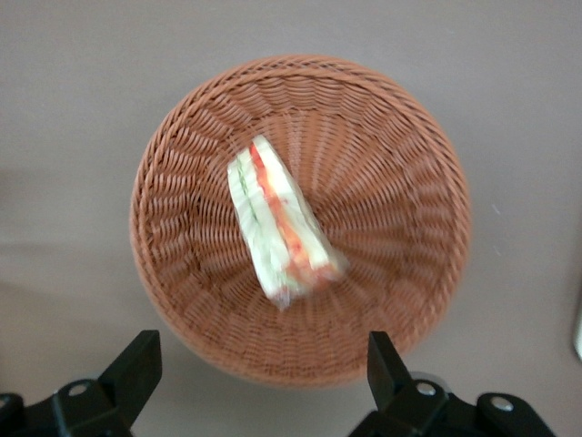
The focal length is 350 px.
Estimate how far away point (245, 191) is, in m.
0.284
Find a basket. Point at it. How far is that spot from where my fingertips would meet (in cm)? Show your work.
Where the fingertips would meet: pixel (267, 336), depth ≈ 16.3 cm
Basket: pixel (391, 191), depth ≈ 33.2 cm
Forward = object depth - fingertip depth = 33.2 - 16.3 = 16.9 cm
Right of the fingertips ≈ 10.4 cm
Down from the fingertips ≈ -8.2 cm
Distance = sqrt(forward^2 + right^2 + down^2) = sqrt(16.9^2 + 10.4^2 + (-8.2)^2) = 21.5 cm
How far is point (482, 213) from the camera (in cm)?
34.7
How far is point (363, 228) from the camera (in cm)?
34.1
